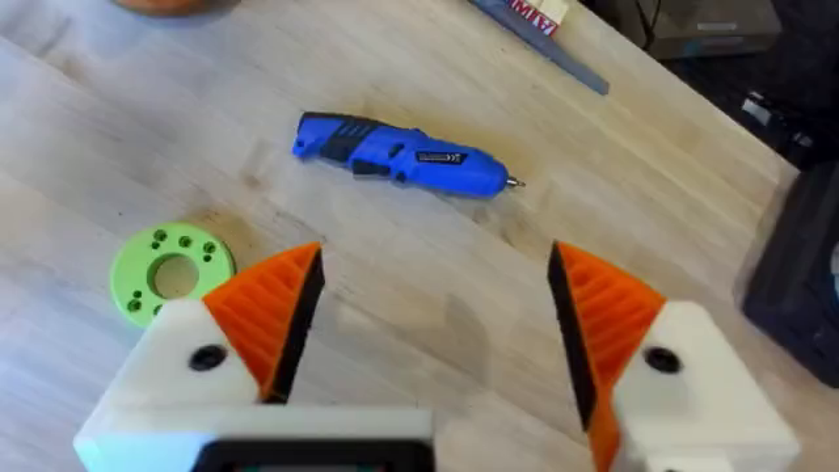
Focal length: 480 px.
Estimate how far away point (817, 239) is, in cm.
54.4
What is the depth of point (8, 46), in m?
0.399
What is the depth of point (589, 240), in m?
0.525
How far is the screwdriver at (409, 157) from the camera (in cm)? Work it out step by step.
Real span ≈ 5.2 cm
Endpoints: (405, 183), (415, 129)
Span in the image = √((415 − 405)² + (183 − 129)²) = 55 px
Depth = focal length × real span ÷ span in the image = 480 × 5.2 ÷ 55 = 45.4 cm
